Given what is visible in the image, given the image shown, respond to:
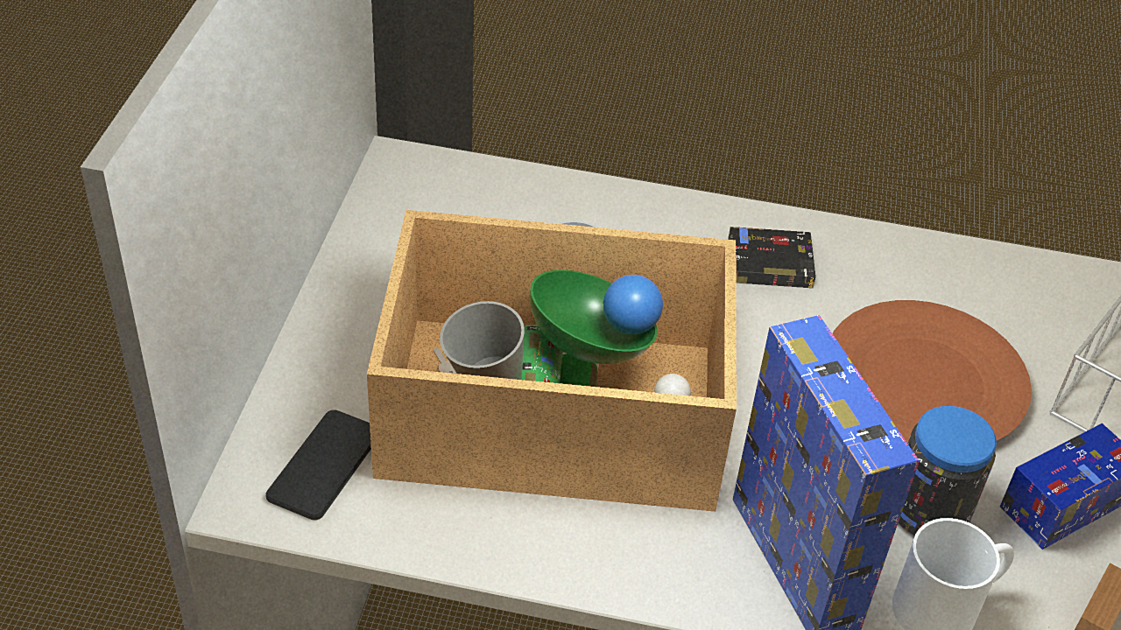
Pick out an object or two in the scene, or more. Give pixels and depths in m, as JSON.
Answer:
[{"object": "jar", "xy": [948, 466], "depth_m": 1.540}, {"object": "box", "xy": [1066, 486], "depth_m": 1.598}]

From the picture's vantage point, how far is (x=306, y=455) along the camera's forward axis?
1.66 m

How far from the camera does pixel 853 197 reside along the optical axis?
3439mm

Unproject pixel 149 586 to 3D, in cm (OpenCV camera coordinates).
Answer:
(-71.4, 47.2, 258.8)

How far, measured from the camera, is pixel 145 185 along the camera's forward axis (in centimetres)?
131.7

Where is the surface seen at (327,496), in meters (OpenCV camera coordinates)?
(-0.253, 0.197, 1.616)

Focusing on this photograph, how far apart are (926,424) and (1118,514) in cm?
28.0

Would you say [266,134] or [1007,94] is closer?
[266,134]

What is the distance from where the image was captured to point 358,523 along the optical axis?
160.3cm

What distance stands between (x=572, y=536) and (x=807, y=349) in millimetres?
348

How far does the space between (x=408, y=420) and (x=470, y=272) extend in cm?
25.1

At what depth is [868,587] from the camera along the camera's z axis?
58.26 inches

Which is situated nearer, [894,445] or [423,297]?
[894,445]

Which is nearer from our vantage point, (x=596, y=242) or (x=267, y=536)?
(x=267, y=536)

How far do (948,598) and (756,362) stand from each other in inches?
16.71

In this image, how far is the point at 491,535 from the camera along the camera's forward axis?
160.0 cm

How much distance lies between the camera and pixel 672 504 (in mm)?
1637

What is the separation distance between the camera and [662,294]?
5.764 ft
